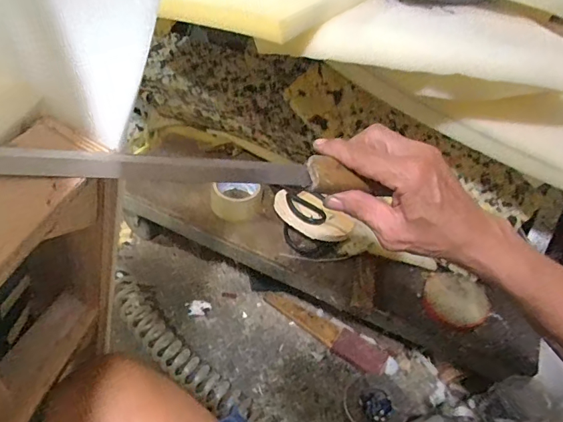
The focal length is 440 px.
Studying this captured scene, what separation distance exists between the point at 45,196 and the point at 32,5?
104 millimetres

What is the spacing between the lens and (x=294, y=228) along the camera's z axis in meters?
0.80

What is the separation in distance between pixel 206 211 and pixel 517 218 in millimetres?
569

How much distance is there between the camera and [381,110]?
76.6 cm

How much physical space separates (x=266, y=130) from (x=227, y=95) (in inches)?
4.03

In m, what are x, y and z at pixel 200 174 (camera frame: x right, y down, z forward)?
(-0.056, -0.025, 0.304)

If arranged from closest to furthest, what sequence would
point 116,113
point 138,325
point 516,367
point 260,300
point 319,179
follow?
point 116,113 < point 319,179 < point 516,367 < point 138,325 < point 260,300

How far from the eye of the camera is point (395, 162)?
33.2cm

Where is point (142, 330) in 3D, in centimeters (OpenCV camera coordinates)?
(-25.6, 22.2, 81.1)

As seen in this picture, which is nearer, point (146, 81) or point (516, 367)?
point (516, 367)

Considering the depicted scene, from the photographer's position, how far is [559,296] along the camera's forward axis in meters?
0.34

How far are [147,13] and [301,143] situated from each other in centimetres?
61.3

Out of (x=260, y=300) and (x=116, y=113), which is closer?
(x=116, y=113)

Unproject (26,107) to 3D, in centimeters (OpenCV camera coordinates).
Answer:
(-16.9, -6.9, 29.1)

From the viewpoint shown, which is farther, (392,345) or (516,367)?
(392,345)

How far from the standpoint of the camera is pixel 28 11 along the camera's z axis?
24.1cm

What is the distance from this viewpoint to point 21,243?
0.763 feet

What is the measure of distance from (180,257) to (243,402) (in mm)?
353

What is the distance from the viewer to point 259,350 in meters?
0.84

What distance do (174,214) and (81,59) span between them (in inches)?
22.96

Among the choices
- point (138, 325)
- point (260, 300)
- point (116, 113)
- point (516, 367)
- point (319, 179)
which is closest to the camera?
point (116, 113)

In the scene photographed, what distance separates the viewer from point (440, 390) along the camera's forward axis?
0.81 metres

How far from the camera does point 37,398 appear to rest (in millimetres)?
396
